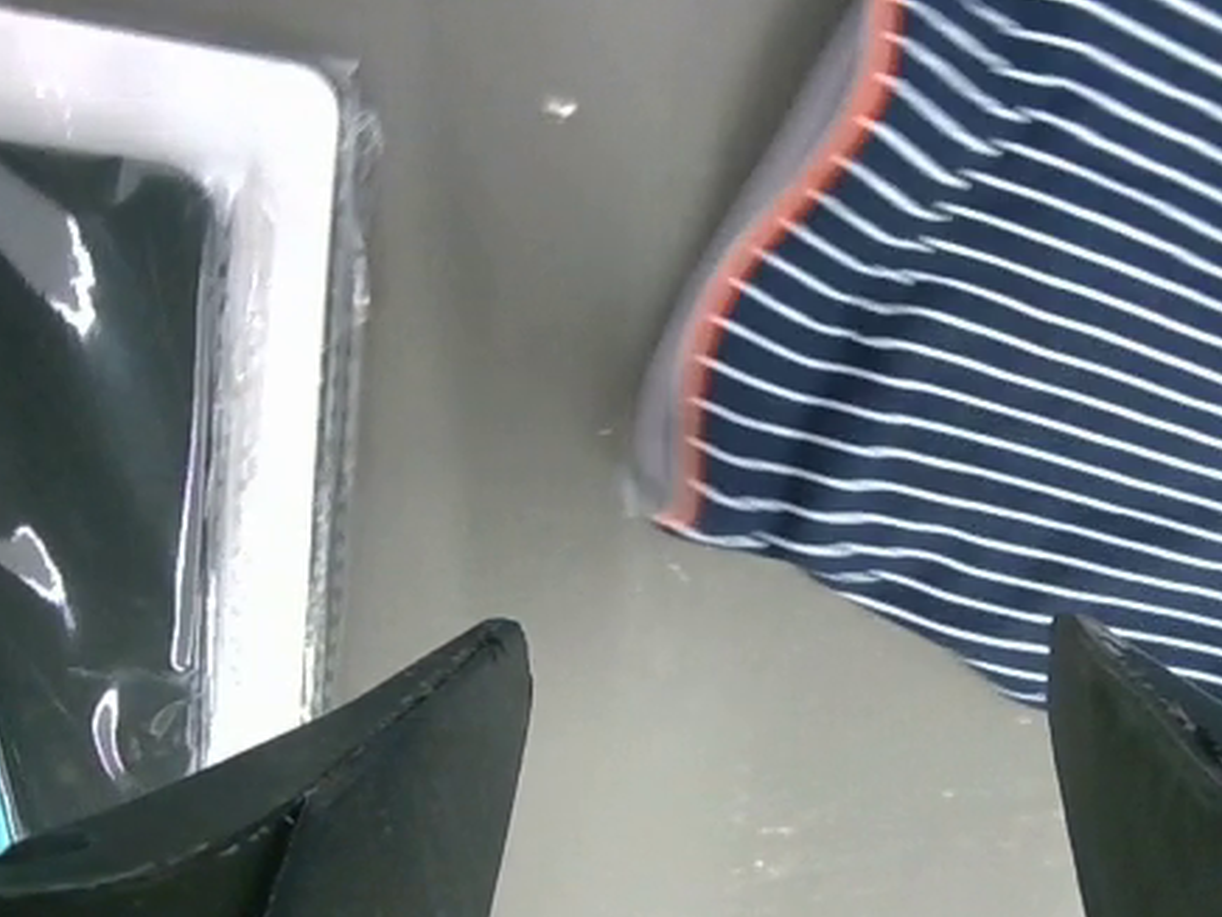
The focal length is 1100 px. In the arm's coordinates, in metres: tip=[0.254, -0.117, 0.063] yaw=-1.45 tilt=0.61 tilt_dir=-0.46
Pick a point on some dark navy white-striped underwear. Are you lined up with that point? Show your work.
Dark navy white-striped underwear: pixel (1175, 279)
Spot straight below the gripper: (688, 520)
Offset right in the picture ≈ 0.092 m
Offset up in the picture ≈ 0.036 m
Picture right, in the arm's axes = (cos(yaw), sin(yaw)) = (cos(-1.45), sin(-1.45)) = (0.121, -0.993)
Picture up, in the arm's axes = (-sin(yaw), cos(yaw)) = (0.993, 0.121)
Move = offset right · picture right + offset up · picture up = 0.092 · (0.121, -0.993) + 0.036 · (0.993, 0.121) = (0.047, -0.087) m
Target = tip + move = (0.254, -0.117) + (0.047, -0.087) = (0.301, -0.204) m
Length of the move = √(0.047² + (-0.087)²) = 0.099 m
Lined up (within 0.02 m)? 0.099 ≥ 0.02, so no
